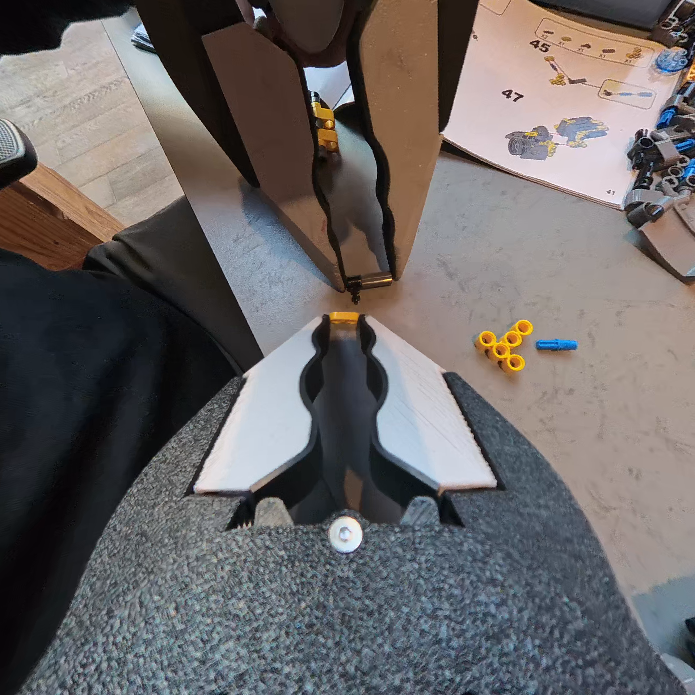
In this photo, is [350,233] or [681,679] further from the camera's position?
[350,233]

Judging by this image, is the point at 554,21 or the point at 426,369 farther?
the point at 554,21

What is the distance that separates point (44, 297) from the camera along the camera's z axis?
16.4 cm

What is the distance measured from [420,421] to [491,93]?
0.701 ft

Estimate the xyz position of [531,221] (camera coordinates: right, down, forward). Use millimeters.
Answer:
(101, -69, 161)

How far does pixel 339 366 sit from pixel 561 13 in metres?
0.284

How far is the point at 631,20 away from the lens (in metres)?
0.186

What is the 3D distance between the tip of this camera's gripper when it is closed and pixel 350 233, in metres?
0.055

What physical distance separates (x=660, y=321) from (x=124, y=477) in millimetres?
266

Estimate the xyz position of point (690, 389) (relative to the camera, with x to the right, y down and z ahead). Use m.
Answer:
(0.154, 0.019, 0.131)

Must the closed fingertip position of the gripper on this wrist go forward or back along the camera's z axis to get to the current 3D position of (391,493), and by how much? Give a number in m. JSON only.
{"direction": "back", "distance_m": 0.079}

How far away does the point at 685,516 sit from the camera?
4.68 inches

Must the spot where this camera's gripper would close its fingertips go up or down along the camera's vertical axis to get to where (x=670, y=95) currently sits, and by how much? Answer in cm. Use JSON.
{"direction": "up", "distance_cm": 13.5}

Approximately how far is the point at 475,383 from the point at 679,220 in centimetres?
13.3

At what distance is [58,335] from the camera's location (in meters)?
0.152

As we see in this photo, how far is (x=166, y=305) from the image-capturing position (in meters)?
0.246

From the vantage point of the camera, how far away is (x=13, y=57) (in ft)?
4.615

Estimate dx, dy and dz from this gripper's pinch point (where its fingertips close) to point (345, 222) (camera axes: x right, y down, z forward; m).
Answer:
(-0.001, -0.060, 0.020)

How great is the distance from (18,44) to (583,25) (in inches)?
14.56

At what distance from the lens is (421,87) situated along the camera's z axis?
0.096 meters

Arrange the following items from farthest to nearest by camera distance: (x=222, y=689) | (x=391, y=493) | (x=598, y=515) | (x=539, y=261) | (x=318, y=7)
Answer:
(x=539, y=261) → (x=598, y=515) → (x=318, y=7) → (x=391, y=493) → (x=222, y=689)

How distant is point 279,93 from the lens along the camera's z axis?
93mm

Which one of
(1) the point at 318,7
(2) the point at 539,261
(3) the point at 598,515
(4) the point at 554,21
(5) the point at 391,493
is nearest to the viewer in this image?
(5) the point at 391,493

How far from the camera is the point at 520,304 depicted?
14.9 cm

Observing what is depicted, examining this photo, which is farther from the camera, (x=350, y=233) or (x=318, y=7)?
(x=350, y=233)

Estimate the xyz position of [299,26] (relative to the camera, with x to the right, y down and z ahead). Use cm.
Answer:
(-1.7, -11.2, 10.1)
